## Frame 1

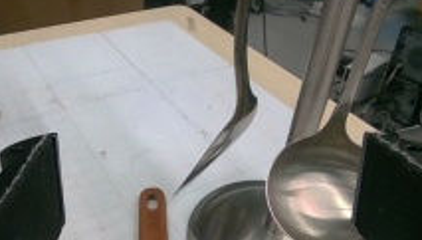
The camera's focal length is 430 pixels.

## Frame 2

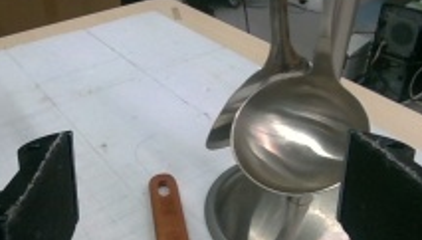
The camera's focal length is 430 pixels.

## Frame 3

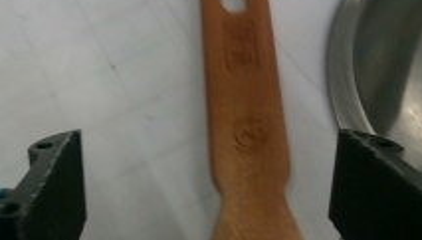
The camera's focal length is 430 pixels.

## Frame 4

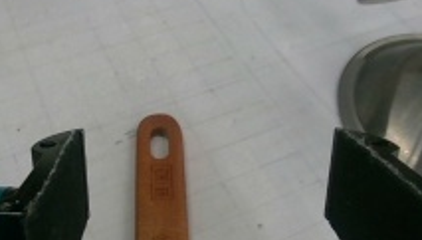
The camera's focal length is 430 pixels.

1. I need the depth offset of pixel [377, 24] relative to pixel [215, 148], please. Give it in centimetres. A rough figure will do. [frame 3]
around 3 cm
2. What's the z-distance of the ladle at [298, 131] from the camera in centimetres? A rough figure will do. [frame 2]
around 25 cm
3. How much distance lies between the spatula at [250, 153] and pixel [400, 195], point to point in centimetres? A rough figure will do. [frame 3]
around 6 cm
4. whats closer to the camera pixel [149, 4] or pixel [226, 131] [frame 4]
pixel [226, 131]
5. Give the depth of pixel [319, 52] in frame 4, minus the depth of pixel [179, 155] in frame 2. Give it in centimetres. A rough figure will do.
-13 cm
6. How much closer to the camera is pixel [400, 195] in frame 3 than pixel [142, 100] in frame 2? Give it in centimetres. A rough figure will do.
43 cm
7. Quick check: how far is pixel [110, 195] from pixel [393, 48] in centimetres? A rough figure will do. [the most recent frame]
around 21 cm
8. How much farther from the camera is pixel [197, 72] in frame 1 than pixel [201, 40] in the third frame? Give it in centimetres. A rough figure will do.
46 cm
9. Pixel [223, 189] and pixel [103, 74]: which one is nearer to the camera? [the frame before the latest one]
pixel [223, 189]
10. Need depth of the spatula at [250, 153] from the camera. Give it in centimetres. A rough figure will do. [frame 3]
around 13 cm
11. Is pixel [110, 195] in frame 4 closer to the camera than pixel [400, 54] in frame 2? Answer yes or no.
yes
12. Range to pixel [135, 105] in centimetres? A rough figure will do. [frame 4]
around 24 cm
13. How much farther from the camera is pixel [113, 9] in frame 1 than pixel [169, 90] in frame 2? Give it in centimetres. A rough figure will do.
158 cm
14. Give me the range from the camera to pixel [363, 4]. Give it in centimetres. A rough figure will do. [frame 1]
around 281 cm
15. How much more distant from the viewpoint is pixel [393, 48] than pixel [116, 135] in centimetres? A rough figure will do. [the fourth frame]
around 7 cm
